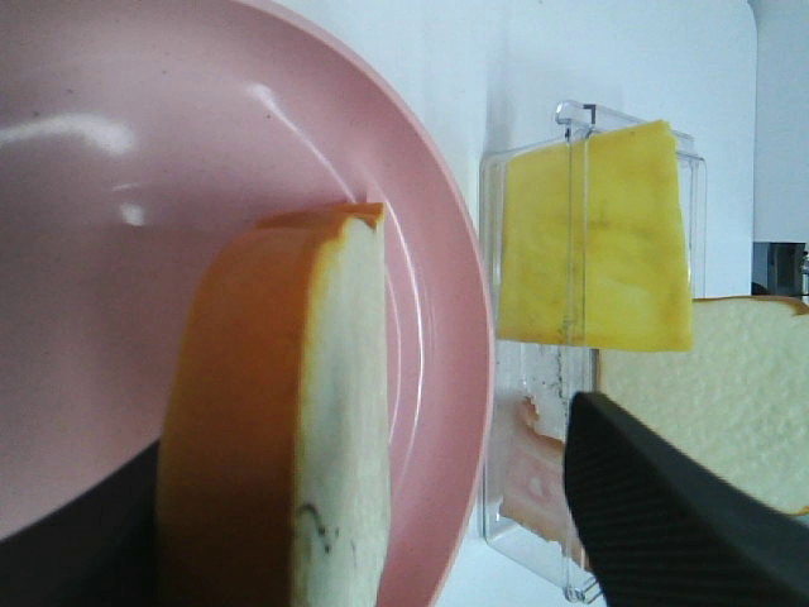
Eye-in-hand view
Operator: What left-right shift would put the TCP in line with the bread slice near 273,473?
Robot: 0.6 inches left.
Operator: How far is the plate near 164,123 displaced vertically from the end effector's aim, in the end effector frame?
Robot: 2.0 inches up.
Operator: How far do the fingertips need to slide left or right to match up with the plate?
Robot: 2.4 inches left.
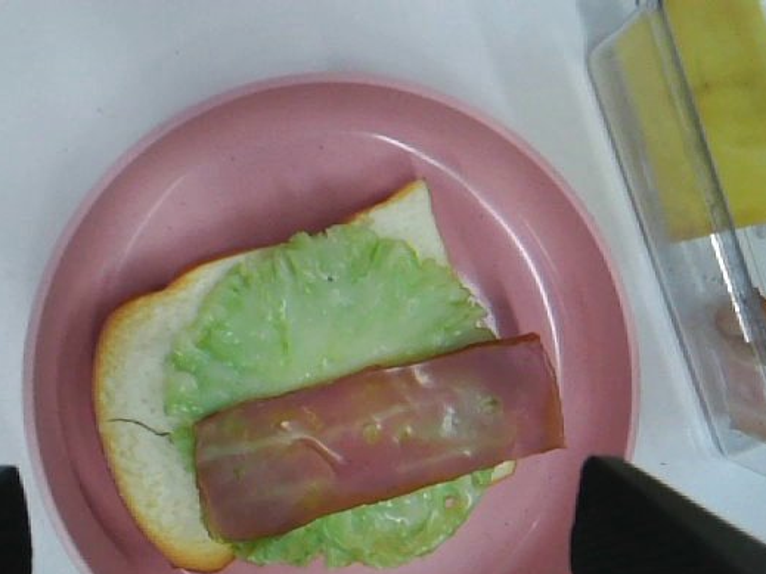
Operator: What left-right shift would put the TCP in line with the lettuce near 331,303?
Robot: 0.5 inches right.
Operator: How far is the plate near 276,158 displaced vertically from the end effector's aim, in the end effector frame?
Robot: 1.4 inches up.
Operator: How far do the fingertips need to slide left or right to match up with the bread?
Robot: 1.9 inches left.
